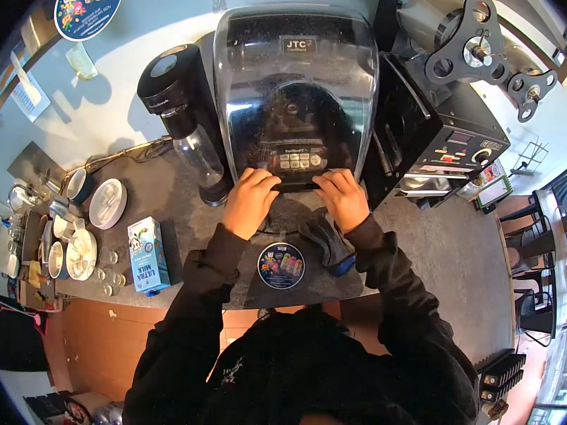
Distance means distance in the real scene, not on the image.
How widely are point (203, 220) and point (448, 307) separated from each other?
77.8cm

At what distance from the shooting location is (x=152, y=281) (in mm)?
469

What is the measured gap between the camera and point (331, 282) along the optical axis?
517mm

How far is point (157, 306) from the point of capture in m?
0.513

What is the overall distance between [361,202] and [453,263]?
0.470 meters

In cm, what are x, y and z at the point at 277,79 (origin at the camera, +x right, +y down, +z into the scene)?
(-2.0, -34.5, 48.8)

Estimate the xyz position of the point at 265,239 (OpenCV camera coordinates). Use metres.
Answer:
(-0.048, 0.072, 0.570)

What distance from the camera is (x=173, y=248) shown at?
56.5 centimetres

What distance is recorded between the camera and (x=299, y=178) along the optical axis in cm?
41.0

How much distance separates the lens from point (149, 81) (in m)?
0.270

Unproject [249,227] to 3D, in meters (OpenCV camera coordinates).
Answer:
(-0.054, 0.024, 0.341)

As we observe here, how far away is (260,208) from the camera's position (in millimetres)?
341

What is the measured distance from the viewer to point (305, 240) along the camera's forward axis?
547 millimetres

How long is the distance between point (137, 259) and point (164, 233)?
0.123m

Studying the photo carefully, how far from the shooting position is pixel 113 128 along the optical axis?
589 mm

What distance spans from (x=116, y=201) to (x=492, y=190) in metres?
1.347
